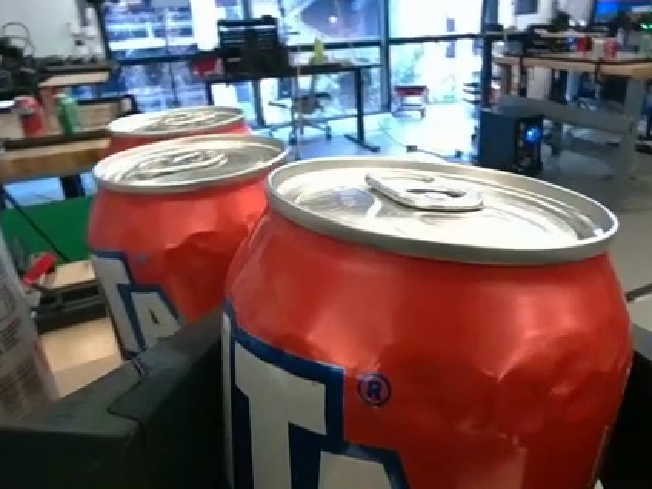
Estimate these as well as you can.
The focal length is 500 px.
**Question:** I'd like the distance from the camera to the spot at pixel column 611, row 106. Report lengths in feet. No need to be exact.
**Answer:** 9

**Question:** how far apart the spot at pixel column 231, row 309 and the spot at pixel column 122, row 28
Report lengths in feet. No need to be exact.
**Answer:** 13

**Question:** Say the depth of the spot at pixel column 122, row 28. Report lengths in feet. No need to be exact.
**Answer:** 11

**Question:** What's the depth of the spot at pixel column 460, row 71 in this frame (feet)? No need to be exact.
**Answer:** 15

**Question:** Which one is deeper in the image, the spot at pixel column 231, row 309 or the spot at pixel column 53, row 159?
**Answer:** spot at pixel column 53, row 159

**Question:** What distance is the spot at pixel column 583, row 22 from the camera at (feet)? No need to be exact.
**Answer:** 11

